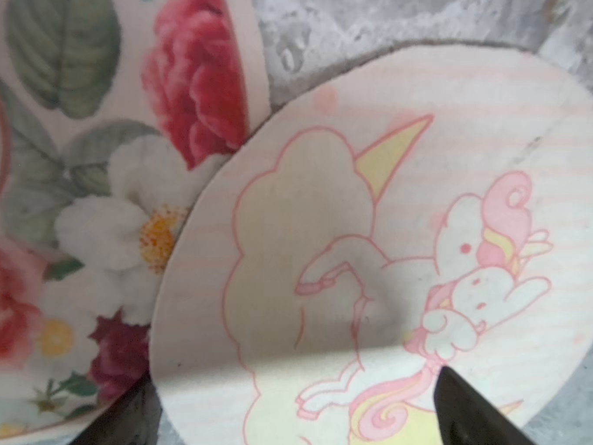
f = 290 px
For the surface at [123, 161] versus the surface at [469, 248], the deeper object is the surface at [469, 248].
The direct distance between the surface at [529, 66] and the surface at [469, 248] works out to 5 cm.
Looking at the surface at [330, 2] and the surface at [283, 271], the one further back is the surface at [283, 271].
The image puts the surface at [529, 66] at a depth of 8 cm.
